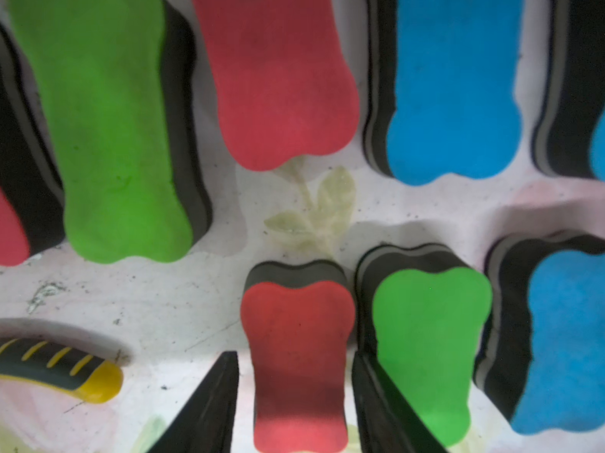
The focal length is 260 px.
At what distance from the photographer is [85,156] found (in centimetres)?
6.7

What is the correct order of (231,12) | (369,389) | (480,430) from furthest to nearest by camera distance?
(480,430)
(369,389)
(231,12)

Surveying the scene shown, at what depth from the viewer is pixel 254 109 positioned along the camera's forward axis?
67mm

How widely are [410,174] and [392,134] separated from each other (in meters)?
0.012

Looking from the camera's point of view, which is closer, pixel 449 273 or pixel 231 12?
pixel 231 12

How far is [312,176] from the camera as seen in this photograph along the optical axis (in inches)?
3.59

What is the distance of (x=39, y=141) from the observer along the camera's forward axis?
8.3cm

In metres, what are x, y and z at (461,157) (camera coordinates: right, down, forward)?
(0.044, -0.018, 0.072)

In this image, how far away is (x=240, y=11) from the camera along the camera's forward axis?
0.198 ft

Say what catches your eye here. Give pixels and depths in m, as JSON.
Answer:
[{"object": "red eraser", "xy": [297, 314], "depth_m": 0.085}]

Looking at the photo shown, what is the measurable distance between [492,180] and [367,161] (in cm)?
4.6

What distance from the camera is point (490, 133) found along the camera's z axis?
0.070 m

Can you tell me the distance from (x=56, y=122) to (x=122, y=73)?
0.022 meters

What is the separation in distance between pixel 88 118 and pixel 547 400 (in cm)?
17.1

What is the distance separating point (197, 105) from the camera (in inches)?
3.25

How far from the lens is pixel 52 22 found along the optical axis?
59 millimetres

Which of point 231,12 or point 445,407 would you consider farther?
point 445,407

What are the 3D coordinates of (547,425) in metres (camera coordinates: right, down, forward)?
(0.092, 0.070, 0.102)
